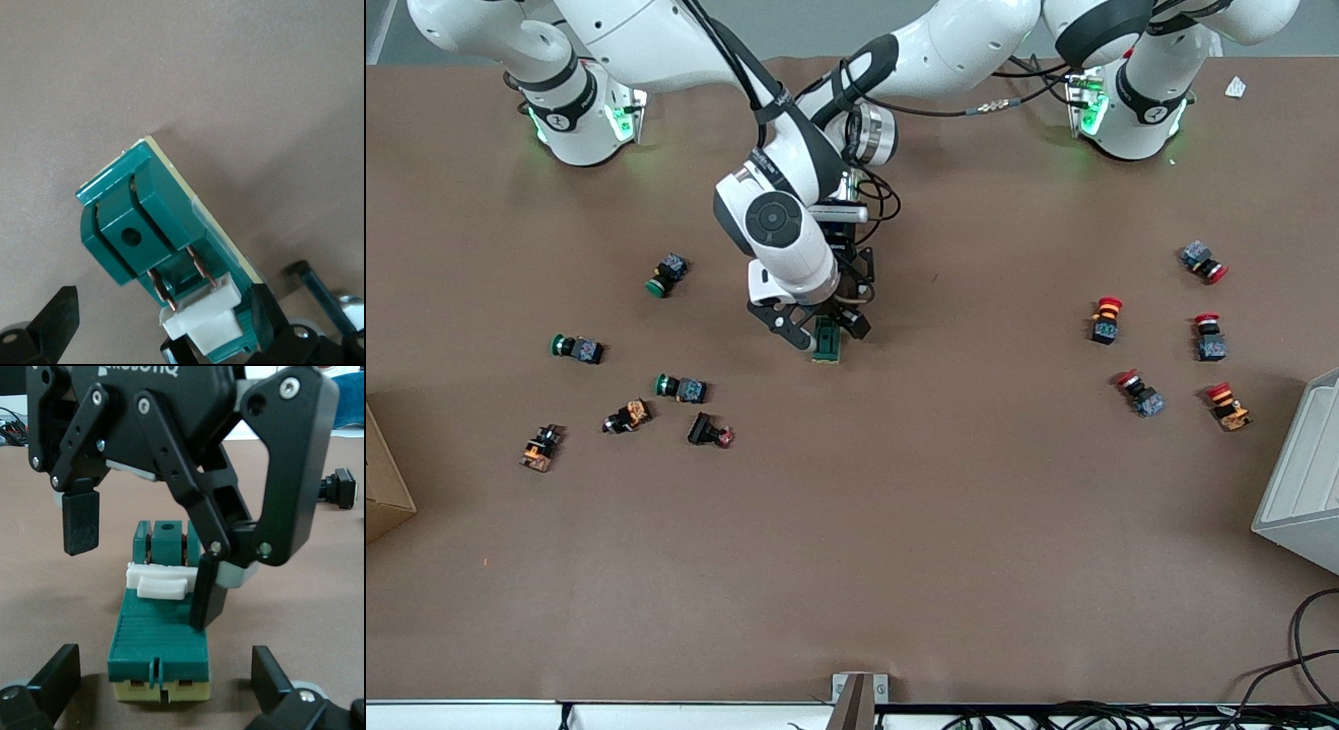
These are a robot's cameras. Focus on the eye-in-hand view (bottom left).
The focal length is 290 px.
How long is it, the white lever located at column 160, row 582?
A) 0.7 centimeters
B) 1.3 centimeters
C) 2.4 centimeters
Answer:
C) 2.4 centimeters
